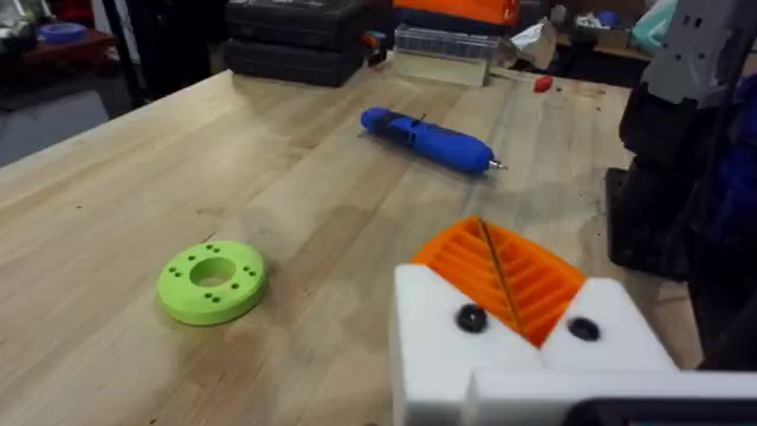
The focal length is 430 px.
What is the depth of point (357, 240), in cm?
44.4
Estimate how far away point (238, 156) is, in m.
0.578
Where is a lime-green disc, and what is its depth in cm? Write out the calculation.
Pixel: (211, 279)
Edges: (157, 283), (264, 283)
Size in the image = 264 - 157 = 107 px
Physical size ≈ 8.7 cm
Distance from the camera = focal length · physical size / size in the image = 430 · 8.7 / 107 = 35.0 cm
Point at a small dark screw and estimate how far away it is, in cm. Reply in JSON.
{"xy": [471, 320], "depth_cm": 13.4}
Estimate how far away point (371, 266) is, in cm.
41.3
